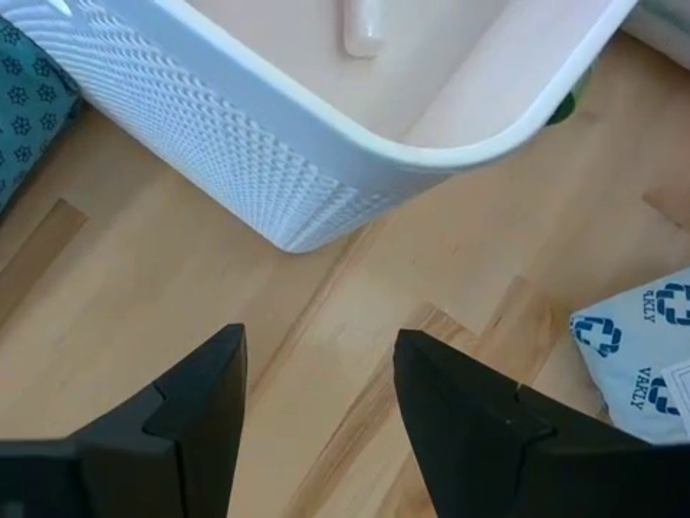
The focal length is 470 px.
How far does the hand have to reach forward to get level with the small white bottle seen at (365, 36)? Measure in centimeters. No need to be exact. About 25 centimeters
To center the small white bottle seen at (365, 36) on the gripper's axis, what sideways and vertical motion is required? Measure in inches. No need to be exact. 2 inches right, then 4 inches up
